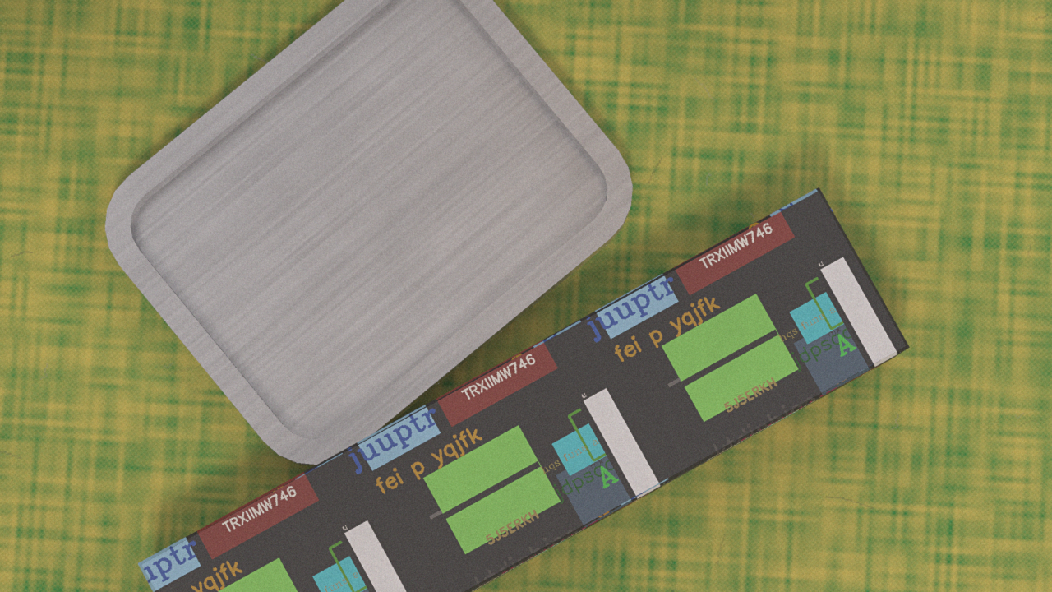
depth of the tray near (367, 215) (centimeters) = 86.6
measured depth of the box near (565, 425) (centimeters) = 82.7
point (184, 410) z distance from camera (centimeters) = 86.4
3D distance between the tray near (367, 215) and point (483, 487) (centimeters) = 8.7
point (422, 486) depth (centimeters) = 82.6
lens-to-point (839, 322) distance (centimeters) = 83.0
estimated depth of point (483, 487) (centimeters) = 82.6
